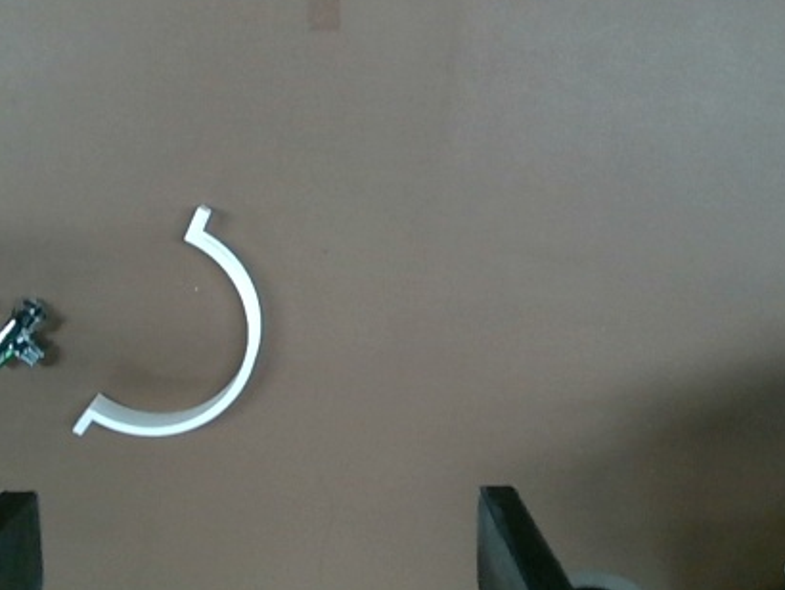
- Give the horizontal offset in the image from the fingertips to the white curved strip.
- 143 mm to the left.
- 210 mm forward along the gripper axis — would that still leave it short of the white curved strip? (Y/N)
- Y.
